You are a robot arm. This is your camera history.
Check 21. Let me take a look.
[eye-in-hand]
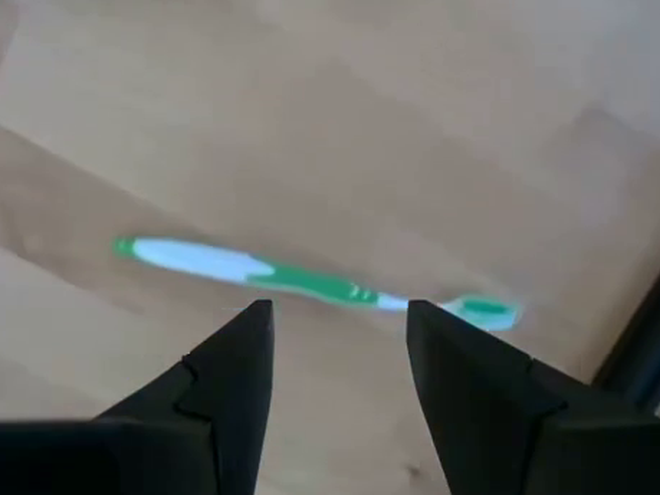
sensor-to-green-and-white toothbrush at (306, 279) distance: 21.4 cm
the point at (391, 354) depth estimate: 22.7 cm
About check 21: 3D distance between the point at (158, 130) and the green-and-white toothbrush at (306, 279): 9.3 cm
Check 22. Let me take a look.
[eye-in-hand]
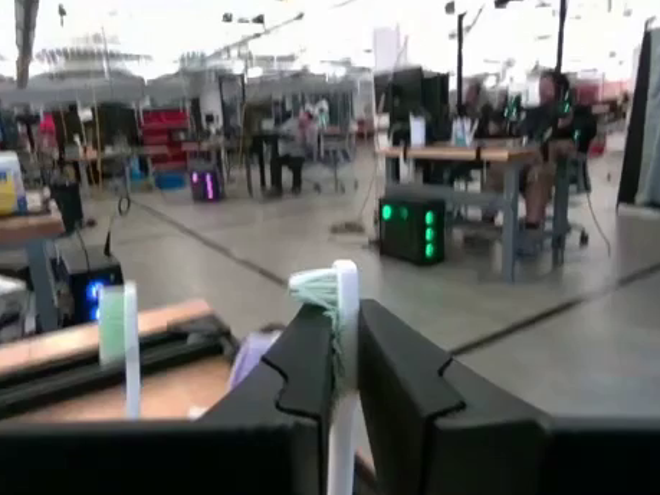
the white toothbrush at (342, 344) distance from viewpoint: 9.8 cm
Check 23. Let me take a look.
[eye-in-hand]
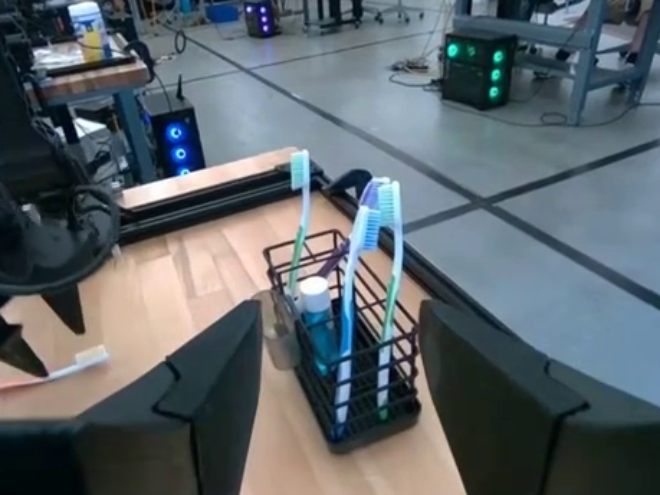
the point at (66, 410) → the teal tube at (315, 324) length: 24.3 cm
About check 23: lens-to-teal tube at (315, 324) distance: 37.0 cm
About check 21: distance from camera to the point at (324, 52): 20.1 cm
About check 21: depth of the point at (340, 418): 22.9 cm
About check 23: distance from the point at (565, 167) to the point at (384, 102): 154.5 cm
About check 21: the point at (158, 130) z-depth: 19.6 cm
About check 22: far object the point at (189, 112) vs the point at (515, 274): the point at (189, 112)
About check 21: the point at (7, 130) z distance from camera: 18.6 cm
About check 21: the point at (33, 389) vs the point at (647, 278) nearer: the point at (33, 389)
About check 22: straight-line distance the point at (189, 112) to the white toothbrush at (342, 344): 610.1 cm
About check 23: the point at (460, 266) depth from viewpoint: 190.1 cm
